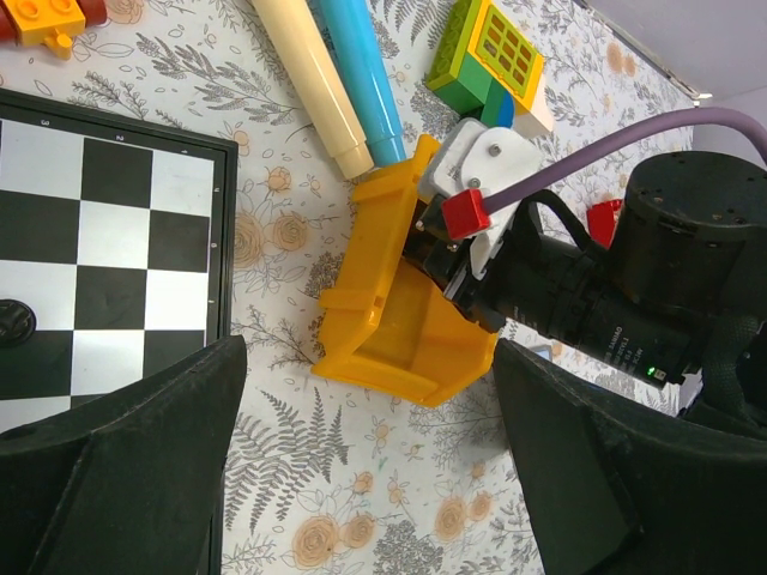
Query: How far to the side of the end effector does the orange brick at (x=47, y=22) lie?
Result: left: 16.8 cm
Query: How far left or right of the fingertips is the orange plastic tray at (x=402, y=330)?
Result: right: 2.5 cm
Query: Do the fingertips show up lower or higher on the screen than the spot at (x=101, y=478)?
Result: higher
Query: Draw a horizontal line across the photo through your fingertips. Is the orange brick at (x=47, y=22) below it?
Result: no
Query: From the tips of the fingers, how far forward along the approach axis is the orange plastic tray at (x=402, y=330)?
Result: approx. 15.5 cm
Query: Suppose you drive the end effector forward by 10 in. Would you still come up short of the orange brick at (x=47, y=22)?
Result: no
